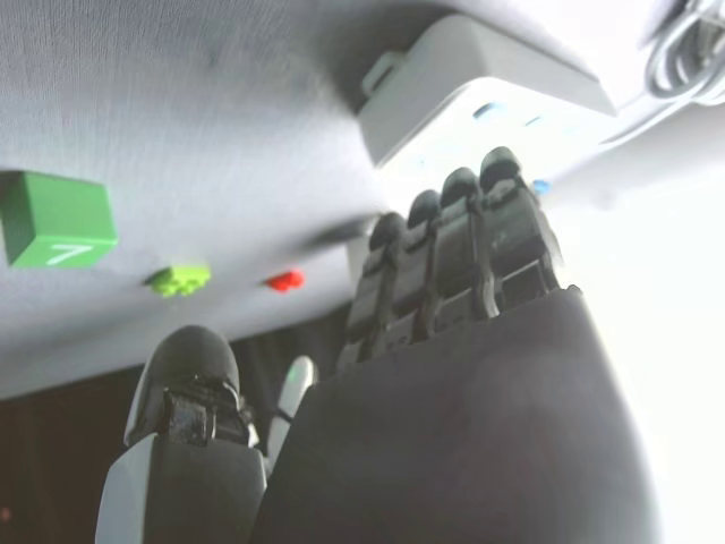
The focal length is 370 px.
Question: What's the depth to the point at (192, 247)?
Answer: 10.8 inches

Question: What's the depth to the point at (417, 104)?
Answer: 6.5 inches

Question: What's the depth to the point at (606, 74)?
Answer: 10.4 inches

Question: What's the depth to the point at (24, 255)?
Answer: 5.8 inches

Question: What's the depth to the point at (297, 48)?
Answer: 5.7 inches

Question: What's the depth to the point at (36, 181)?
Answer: 5.8 inches

